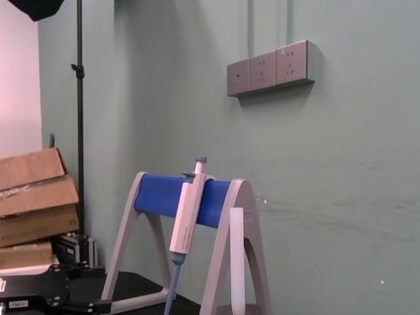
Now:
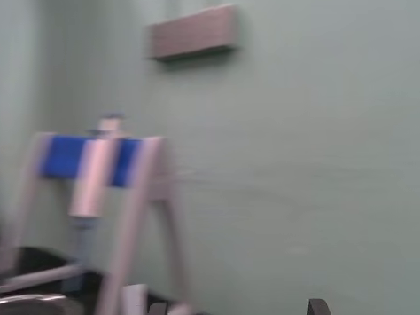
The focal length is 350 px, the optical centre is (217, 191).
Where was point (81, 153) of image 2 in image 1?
[171, 193]
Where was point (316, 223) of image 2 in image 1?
[405, 255]
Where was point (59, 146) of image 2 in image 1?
[154, 186]
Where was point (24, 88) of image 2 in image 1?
[117, 126]
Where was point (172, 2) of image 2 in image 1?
[249, 42]
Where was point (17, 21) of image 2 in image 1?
[112, 69]
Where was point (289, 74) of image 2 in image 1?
[369, 104]
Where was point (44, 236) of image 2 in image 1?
[134, 259]
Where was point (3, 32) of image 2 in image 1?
[101, 78]
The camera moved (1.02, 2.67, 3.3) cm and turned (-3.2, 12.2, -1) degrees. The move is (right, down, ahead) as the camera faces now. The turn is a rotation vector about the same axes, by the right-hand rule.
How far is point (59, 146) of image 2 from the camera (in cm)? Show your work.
Match in image 1: (154, 186)
Lens distortion: small
With the camera's turn undone = (154, 186) rotated by (3.2, -12.2, 1) degrees = (73, 164)
Parallax in y = 164 - 146 = 18 px
Pixels from centre = 164 - 191 = -27 px
Depth = (focal length × move down - pixels from centre × move ahead) / parallax = (350 × 2.67 - (-27) × 3.3) / 18 = (934.5 - (-89.1)) / 18 = 1023.6 / 18 = 56.9 cm
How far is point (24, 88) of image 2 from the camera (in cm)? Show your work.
Match in image 1: (117, 126)
Lens distortion: small
With the camera's turn undone = (117, 126) rotated by (3.2, -12.2, 1) degrees = (29, 96)
Parallax in y = 96 - 88 = 8 px, too small to triangulate
Depth ≈ 138.1 cm
